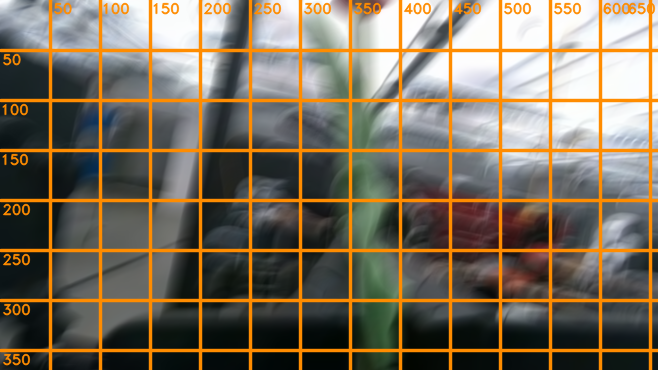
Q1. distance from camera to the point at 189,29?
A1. 3.76 m

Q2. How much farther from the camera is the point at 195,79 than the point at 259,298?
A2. 4.61 m

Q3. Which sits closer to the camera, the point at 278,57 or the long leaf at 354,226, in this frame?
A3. The long leaf at 354,226

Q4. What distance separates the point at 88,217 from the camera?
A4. 4.54 m

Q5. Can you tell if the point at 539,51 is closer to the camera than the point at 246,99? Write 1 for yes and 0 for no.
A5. 1

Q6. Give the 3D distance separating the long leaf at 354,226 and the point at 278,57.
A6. 4.22 m

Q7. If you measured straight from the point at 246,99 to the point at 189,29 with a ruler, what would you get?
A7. 1.23 m

